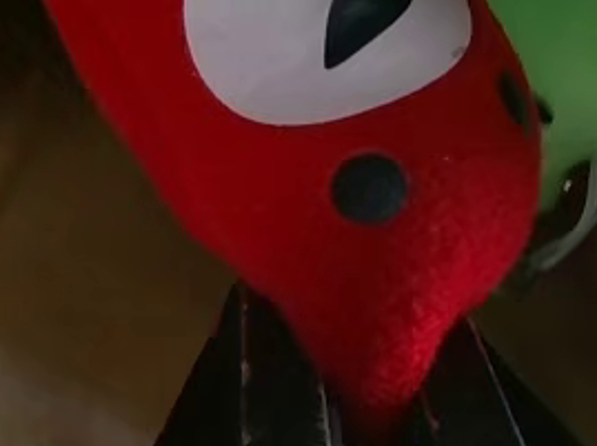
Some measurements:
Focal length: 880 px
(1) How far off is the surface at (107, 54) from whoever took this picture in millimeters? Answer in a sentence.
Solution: The surface at (107, 54) sits 96 mm from the camera.
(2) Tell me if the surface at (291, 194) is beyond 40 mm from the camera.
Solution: Yes.
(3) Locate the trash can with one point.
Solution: I can't find the trash can in this picture.
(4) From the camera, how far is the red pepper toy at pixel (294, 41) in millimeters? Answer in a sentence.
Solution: The red pepper toy at pixel (294, 41) lies at roughly 87 mm from the camera.
